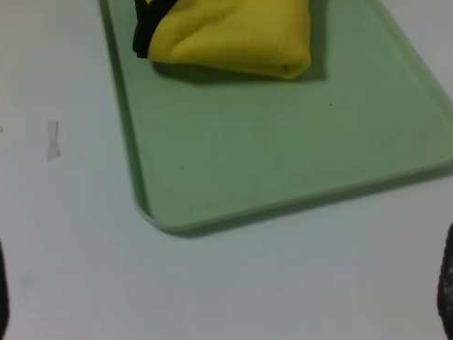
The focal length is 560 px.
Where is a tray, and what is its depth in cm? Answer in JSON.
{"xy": [225, 145], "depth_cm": 45.8}
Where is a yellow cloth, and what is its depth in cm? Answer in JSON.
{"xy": [238, 18], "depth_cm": 50.4}
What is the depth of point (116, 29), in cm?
55.5
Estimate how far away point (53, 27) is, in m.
0.56
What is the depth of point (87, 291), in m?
0.39
